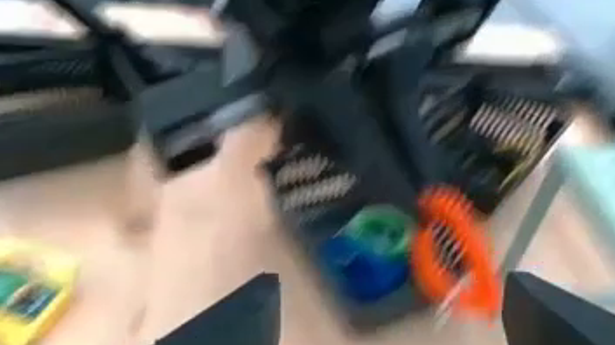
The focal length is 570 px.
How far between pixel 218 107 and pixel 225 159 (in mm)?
303

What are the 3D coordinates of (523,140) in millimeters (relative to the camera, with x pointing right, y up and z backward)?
(219, 32, -560)

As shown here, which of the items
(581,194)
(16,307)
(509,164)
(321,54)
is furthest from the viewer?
(509,164)

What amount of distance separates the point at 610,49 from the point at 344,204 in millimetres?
2845

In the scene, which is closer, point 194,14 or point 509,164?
point 509,164

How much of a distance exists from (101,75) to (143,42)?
5.2 centimetres

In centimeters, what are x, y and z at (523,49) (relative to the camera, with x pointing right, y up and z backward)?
(29.5, 16.7, -76.1)

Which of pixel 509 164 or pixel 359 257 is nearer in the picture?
pixel 359 257

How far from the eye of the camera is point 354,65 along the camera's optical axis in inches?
10.02

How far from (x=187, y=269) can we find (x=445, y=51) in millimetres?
244

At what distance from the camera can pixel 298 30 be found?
23.8 centimetres

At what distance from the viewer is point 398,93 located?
24.3cm

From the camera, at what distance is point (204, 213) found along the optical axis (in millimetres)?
467

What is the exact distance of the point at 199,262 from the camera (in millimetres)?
427

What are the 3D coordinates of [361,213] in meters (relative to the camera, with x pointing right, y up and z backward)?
(0.044, -0.033, -0.451)

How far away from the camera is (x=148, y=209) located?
46.5cm

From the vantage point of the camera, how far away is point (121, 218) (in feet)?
1.494

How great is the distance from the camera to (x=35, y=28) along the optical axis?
0.674 meters

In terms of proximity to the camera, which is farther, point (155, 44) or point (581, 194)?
point (155, 44)

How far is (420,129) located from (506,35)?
0.617 m

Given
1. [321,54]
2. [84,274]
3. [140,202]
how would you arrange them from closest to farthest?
[321,54] < [84,274] < [140,202]

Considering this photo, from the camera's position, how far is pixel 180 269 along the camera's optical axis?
42.1 centimetres

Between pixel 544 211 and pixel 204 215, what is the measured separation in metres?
0.263
